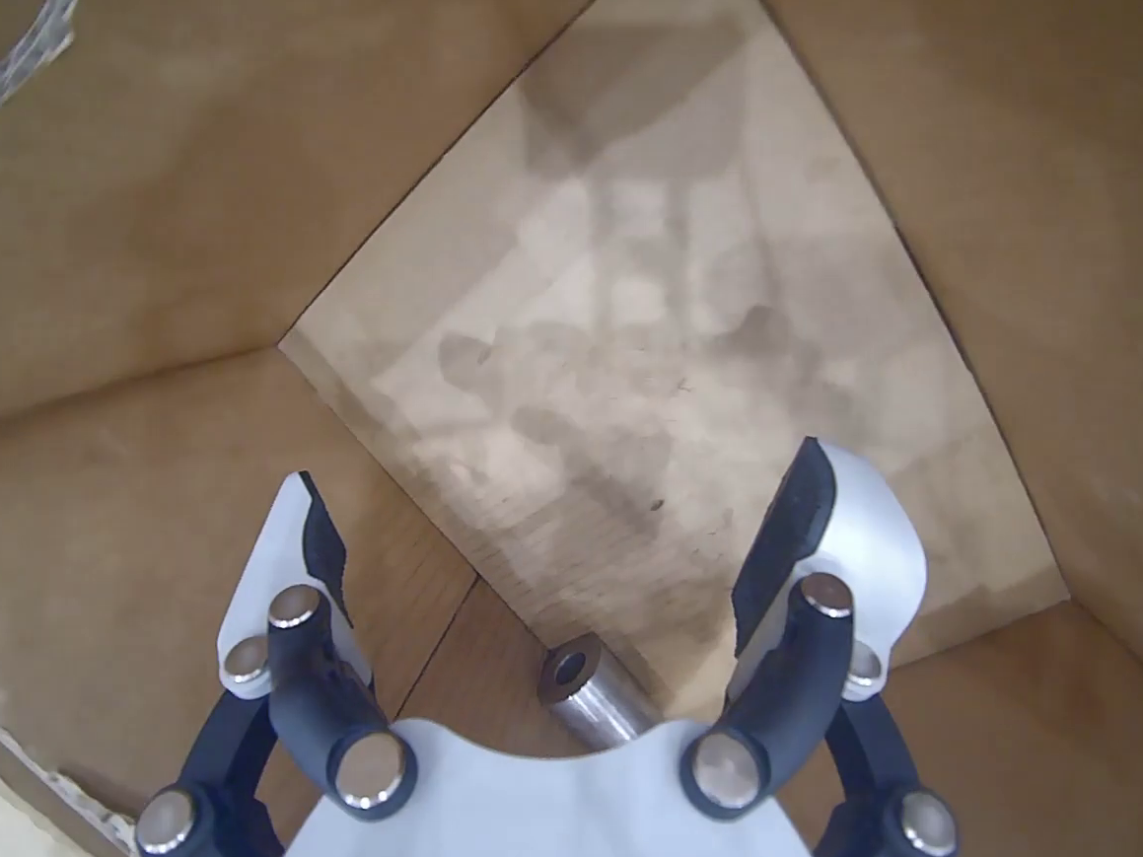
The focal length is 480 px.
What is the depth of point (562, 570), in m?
0.226
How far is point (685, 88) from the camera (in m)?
0.155
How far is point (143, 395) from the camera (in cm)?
15.4
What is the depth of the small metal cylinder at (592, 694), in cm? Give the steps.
True span ≈ 3.6 cm
Edges: (559, 721), (626, 669)
Span in the image = √((626 - 559)² + (721 - 669)²) = 85 px
Distance = focal length · true span / span in the image = 480 · 3.6 / 85 = 20.3 cm
